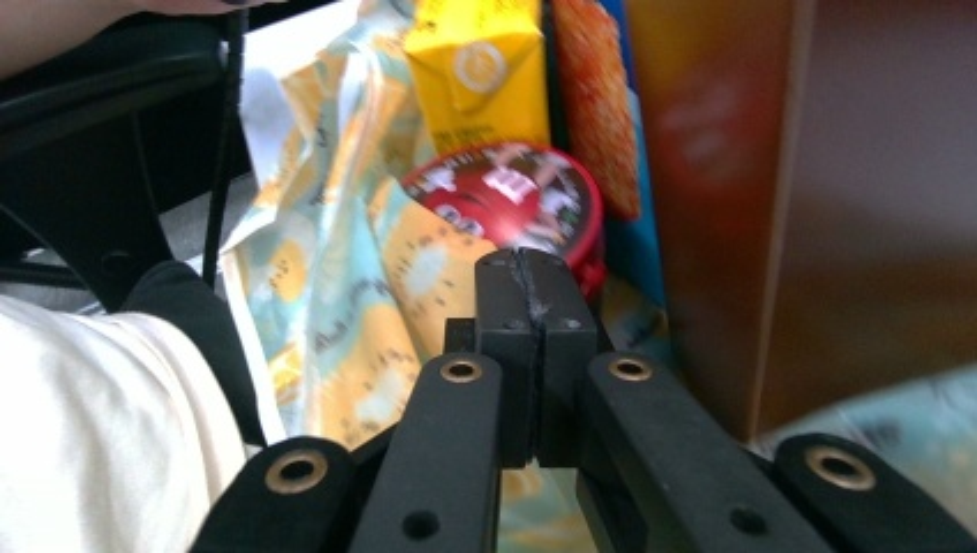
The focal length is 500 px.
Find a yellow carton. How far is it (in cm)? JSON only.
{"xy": [473, 47], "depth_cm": 14.3}
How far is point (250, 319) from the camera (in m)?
0.211
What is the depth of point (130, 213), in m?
0.388
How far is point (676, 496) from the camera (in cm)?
5.1
